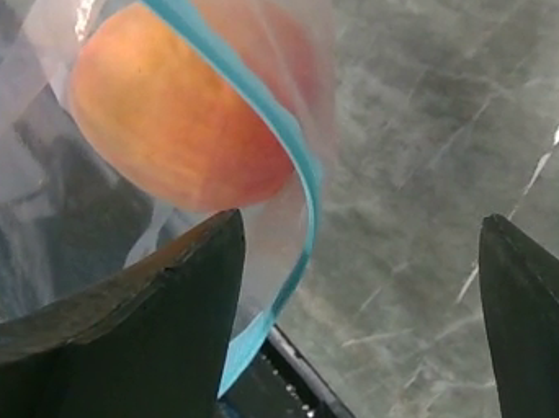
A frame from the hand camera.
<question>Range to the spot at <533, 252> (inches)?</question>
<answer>4.3 inches.</answer>
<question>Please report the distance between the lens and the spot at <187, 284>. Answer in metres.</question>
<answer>0.112 metres.</answer>
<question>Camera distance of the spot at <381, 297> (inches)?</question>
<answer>12.6 inches.</answer>
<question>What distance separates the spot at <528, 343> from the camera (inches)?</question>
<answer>3.6 inches.</answer>
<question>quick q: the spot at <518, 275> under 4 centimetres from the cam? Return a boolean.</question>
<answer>False</answer>
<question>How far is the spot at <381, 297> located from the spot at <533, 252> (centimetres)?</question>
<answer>21.3 centimetres.</answer>
